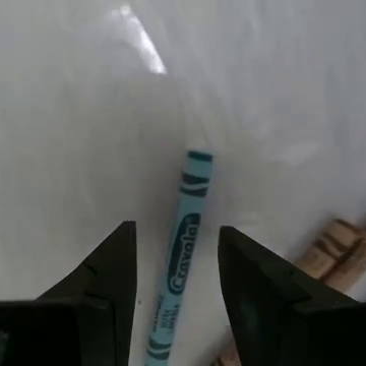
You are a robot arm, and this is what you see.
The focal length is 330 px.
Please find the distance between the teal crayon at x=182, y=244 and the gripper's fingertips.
0.006m
